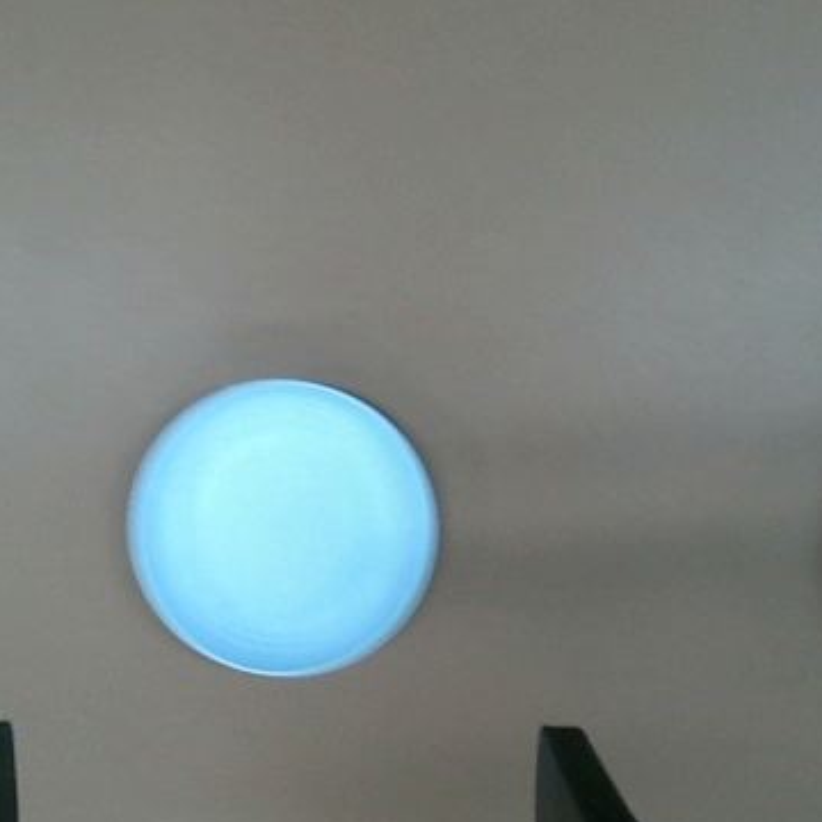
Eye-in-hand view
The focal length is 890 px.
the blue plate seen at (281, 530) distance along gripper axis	43.7 centimeters
